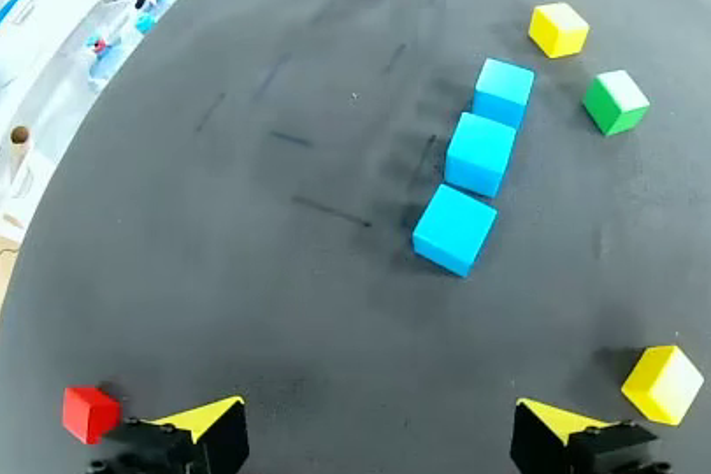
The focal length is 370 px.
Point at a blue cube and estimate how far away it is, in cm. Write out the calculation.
Location: (450, 236)
Edge pixels: (424, 215), (482, 244)
Apparent span = √((482 − 424)² + (244 − 215)²) = 65 px
True span ≈ 3.0 cm
Distance = focal length × true span / apparent span = 370 × 3.0 / 65 = 17.1 cm
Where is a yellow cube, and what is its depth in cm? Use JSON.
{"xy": [559, 28], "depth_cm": 18.9}
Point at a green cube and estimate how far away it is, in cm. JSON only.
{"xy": [617, 102], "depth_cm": 17.1}
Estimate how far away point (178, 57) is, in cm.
26.5
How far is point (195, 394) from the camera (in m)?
0.19
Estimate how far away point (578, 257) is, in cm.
18.4
